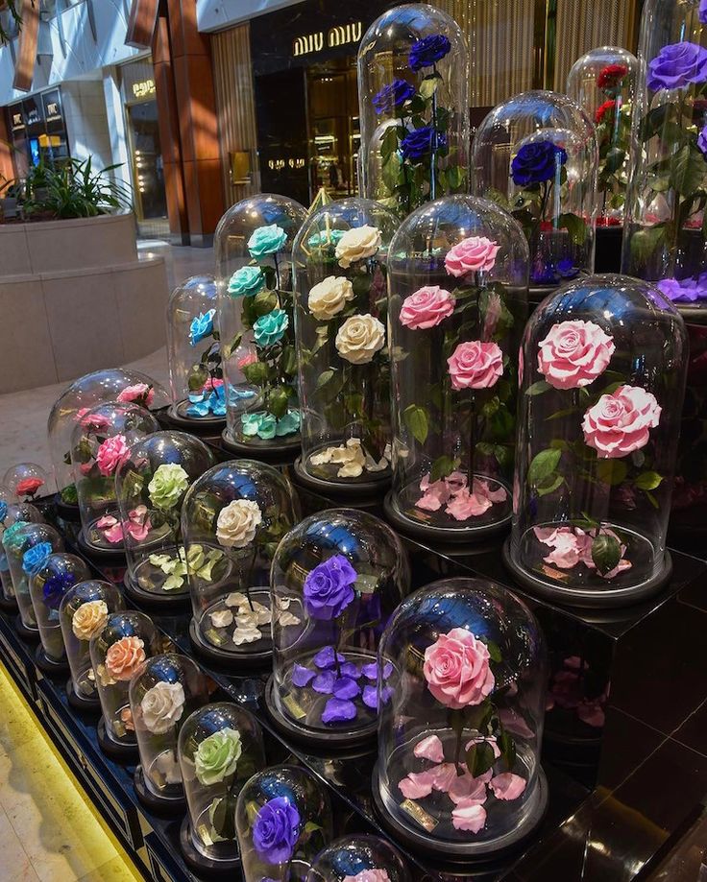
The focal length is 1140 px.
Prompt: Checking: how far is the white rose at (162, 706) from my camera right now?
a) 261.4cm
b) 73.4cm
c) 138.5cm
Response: c

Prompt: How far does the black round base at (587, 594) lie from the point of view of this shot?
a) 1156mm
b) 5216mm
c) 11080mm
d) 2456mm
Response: a

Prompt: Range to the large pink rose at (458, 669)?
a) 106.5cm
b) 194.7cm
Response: a

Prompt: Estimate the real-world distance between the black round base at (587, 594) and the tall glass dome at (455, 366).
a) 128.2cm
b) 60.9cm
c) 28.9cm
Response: c

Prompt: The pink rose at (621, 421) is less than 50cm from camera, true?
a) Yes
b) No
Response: b

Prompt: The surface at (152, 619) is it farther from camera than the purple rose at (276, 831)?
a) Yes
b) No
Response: a

